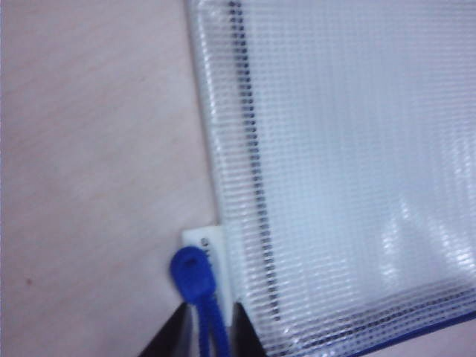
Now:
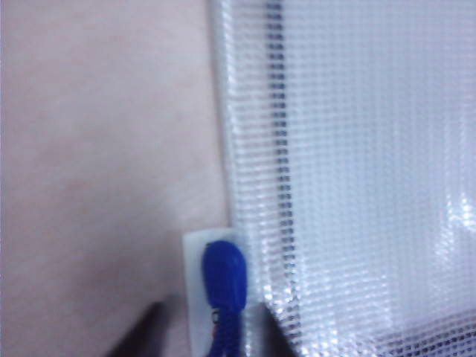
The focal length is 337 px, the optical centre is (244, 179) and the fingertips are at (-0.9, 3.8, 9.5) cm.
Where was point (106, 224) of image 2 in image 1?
[120, 227]
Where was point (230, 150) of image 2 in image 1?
[215, 164]
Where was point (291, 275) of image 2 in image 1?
[270, 261]
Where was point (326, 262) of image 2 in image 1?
[297, 251]
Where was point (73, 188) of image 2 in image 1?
[93, 199]
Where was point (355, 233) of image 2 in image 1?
[318, 226]
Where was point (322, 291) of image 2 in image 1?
[296, 274]
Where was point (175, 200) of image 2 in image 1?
[174, 205]
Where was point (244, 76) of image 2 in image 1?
[223, 108]
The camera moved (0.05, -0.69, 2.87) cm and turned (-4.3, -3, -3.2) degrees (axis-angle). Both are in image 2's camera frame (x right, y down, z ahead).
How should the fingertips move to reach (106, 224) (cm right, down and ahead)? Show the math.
In image 1: (120, 227)
Lens distortion: small
With the camera's turn undone = (120, 227) rotated by (4.3, 3, 3.2) degrees = (139, 194)
Shift in x = 139 - 106 = 33 px
Pixels from centre = 139 - 244 = -105 px
Depth = (focal length * move right - pixels from centre * move ahead) / shift = (337 * 0.05 - (-105) * 2.87) / 33 = (16.85 - (-301.35)) / 33 = 318.2 / 33 = 9.6 cm
Right of the camera = (x - centre x) * depth / focal length = (106 - 244) * 9.6 / 337 = -3.9 cm
Down from the camera = (y - centre y) * depth / focal length = (224 - 179) * 9.6 / 337 = 1.3 cm
From the fingertips = (right, down, depth) - fingertips = (-3.9, 1.3, 9.6) - (-0.9, 3.8, 9.5) = (-3.0, -2.5, 0.1) cm
Between the fingers? no
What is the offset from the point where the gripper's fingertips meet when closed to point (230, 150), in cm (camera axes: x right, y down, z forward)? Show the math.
In image 1: (215, 164)
Lens distortion: small
With the camera's turn undone = (215, 164) rotated by (4.3, 3, 3.2) degrees = (234, 138)
Shift in y = 138 - 150 = -12 px
Pixels from centre = 138 - 179 = -41 px
Depth = (focal length * move down - pixels from centre * move ahead) / shift = (337 * (-0.69) - (-41) * 2.87) / (-12) = (-232.53 - (-117.67)) / (-12) = -114.86 / (-12) = 9.6 cm
Right of the camera = (x - centre x) * depth / focal length = (230 - 244) * 9.6 / 337 = -0.4 cm
Down from the camera = (y - centre y) * depth / focal length = (150 - 179) * 9.6 / 337 = -0.8 cm
From the fingertips = (right, down, depth) - fingertips = (-0.4, -0.8, 9.6) - (-0.9, 3.8, 9.5) = (0.5, -4.6, 0.1) cm
Between the fingers? no
